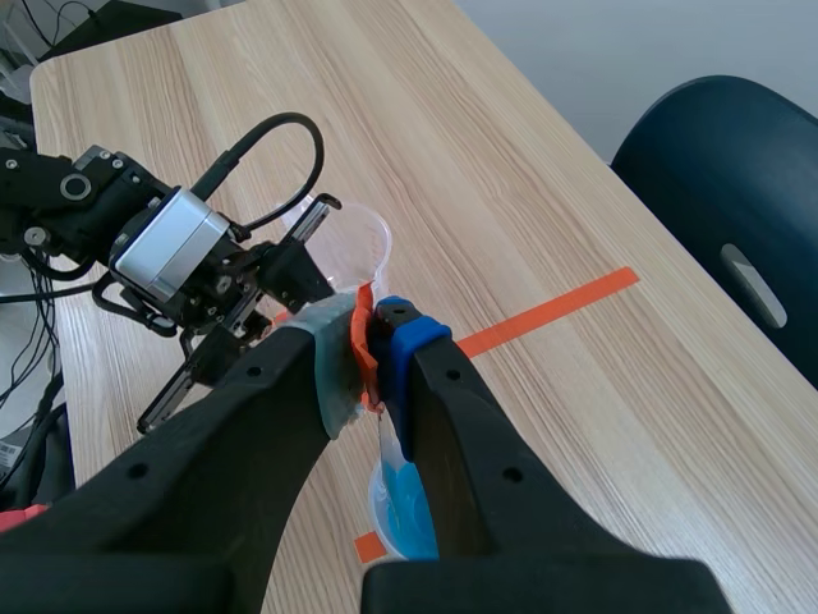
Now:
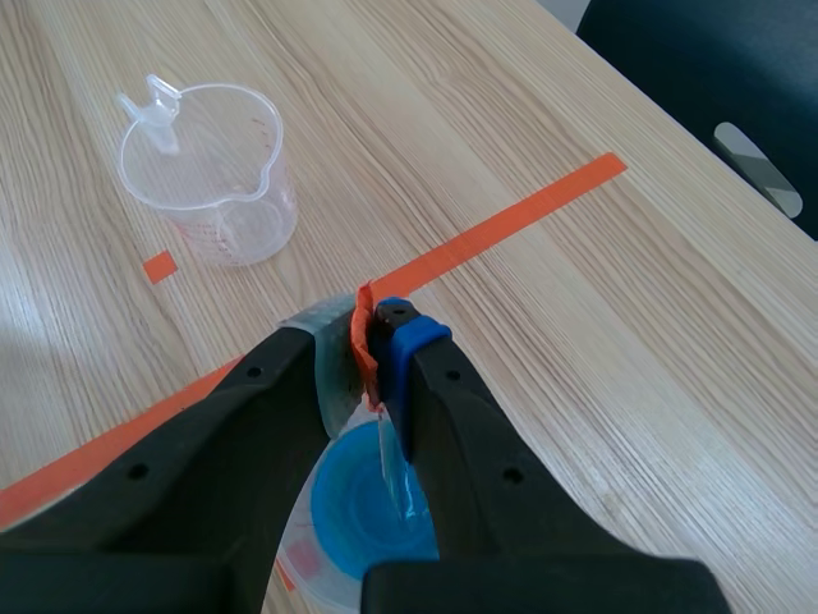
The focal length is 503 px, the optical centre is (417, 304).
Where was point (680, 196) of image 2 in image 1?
[679, 306]
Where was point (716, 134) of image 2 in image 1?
[722, 252]
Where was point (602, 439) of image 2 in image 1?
[598, 485]
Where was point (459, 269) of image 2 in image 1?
[503, 346]
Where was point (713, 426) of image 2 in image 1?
[684, 486]
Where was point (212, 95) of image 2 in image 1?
[343, 211]
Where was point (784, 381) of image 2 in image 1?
[743, 459]
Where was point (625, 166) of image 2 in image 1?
[638, 279]
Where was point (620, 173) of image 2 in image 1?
[633, 283]
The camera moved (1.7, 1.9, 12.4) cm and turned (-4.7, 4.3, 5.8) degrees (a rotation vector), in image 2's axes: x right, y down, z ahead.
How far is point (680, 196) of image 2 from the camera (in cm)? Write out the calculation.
Same point in image 1: (679, 306)
Lens distortion: small
With the camera's turn undone = (679, 306) rotated by (4.7, -4.3, -5.8) degrees = (631, 241)
Parallax in x = 631 - 680 = -49 px
Pixels from centre = 631 - 417 = 214 px
Depth = (focal length * move right - pixels from centre * move ahead) / parallax = (503 * 1.7 - 214 * 12.4) / (-49) = (855.1 - 2653.6) / (-49) = -1798.5 / (-49) = 36.7 cm
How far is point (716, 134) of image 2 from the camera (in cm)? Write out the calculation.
Same point in image 1: (722, 252)
Lens distortion: small
With the camera's turn undone = (722, 252) rotated by (4.7, -4.3, -5.8) degrees = (668, 185)
Parallax in y = 185 - 134 = 51 px
Pixels from centre = 185 - 304 = -119 px
Depth = (focal length * move down - pixels from centre * move ahead) / parallax = (503 * 1.9 - (-119) * 12.4) / 51 = (955.7 - (-1475.6)) / 51 = 2431.3 / 51 = 47.7 cm
